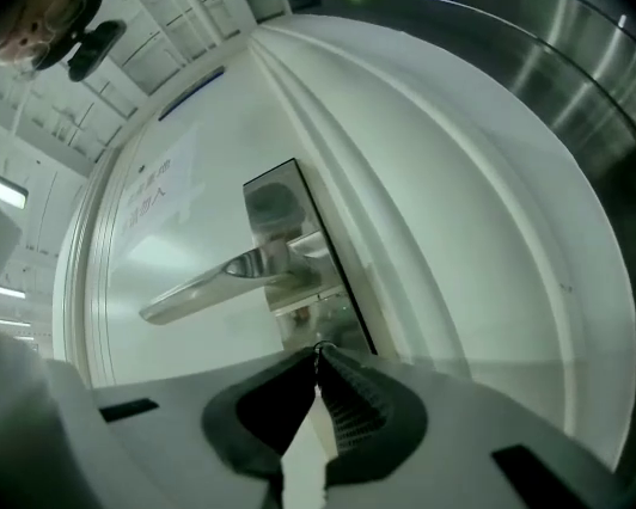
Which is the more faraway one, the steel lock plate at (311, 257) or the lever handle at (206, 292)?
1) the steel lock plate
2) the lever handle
1
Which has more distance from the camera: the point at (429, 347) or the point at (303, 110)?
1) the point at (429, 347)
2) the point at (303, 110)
2
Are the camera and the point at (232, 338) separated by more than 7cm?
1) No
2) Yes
2
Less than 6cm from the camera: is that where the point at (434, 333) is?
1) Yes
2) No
2
